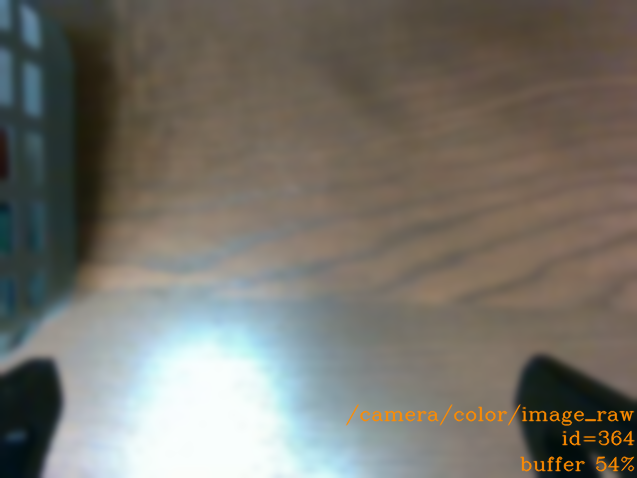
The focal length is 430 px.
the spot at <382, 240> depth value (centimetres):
25.0
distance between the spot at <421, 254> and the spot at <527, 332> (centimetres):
7.2
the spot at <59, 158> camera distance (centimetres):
24.0
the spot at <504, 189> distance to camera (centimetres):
24.2
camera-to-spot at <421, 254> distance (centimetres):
24.8
